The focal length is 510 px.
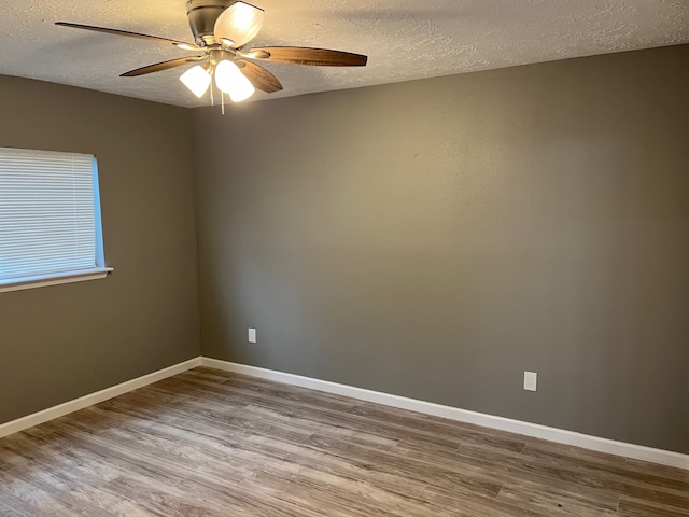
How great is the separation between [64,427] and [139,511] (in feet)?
4.14

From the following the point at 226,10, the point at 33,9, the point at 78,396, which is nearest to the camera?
the point at 226,10

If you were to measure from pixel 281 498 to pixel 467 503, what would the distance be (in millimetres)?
930

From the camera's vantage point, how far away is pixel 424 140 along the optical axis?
3.37 metres

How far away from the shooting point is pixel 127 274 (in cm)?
395

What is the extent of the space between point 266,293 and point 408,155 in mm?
1640

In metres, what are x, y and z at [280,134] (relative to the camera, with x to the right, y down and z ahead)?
(-0.50, -0.97, 3.94)

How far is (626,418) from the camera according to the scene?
116 inches

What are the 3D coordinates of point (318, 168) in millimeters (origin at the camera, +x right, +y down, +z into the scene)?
(-198, -675, 3805)

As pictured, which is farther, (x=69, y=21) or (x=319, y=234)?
(x=319, y=234)

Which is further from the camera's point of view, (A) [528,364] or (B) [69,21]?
(A) [528,364]

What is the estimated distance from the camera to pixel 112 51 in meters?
2.64

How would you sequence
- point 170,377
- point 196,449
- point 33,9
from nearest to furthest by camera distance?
point 33,9
point 196,449
point 170,377

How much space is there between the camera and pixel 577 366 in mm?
3039

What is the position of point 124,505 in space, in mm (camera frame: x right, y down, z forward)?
(-1087, 1220, 2504)

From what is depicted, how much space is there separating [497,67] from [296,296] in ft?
7.18

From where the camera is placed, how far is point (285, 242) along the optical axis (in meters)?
4.03

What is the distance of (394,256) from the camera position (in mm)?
3566

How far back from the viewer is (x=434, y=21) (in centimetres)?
222

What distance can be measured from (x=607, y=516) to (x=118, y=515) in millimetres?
2329

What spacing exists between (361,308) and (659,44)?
7.85 feet

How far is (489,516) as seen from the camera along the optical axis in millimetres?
2410

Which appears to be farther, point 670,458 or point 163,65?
point 670,458
